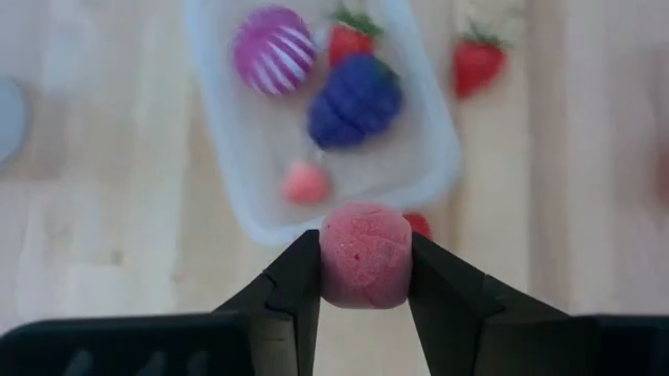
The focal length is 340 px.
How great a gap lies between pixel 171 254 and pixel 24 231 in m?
0.13

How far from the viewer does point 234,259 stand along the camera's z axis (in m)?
0.24

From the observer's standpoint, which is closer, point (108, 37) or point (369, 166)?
point (369, 166)

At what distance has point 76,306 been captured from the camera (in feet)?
0.83

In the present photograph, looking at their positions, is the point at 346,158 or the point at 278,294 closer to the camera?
the point at 278,294

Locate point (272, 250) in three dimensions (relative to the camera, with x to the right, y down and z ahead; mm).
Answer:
(-45, 41, 233)

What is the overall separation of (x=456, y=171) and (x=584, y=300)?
106mm

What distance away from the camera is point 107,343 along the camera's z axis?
0.114 feet

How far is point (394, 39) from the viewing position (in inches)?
9.22

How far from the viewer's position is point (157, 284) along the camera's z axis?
9.62 inches

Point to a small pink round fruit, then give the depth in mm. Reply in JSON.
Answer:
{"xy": [364, 254], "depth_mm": 90}

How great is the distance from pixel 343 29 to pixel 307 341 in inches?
7.47

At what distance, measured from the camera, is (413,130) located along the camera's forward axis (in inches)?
8.82

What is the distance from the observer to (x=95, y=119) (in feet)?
0.88

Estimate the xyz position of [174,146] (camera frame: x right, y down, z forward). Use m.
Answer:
(-0.123, -0.033, 0.254)

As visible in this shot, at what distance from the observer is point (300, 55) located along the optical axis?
205mm

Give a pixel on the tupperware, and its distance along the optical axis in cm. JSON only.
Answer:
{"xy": [402, 157], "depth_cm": 22.4}

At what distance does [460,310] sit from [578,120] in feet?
0.66

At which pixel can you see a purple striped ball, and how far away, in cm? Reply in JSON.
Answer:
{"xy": [274, 49], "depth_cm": 19.9}

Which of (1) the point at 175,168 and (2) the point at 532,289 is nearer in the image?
(2) the point at 532,289

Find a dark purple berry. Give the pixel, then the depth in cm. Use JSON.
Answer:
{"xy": [355, 99], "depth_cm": 18.8}
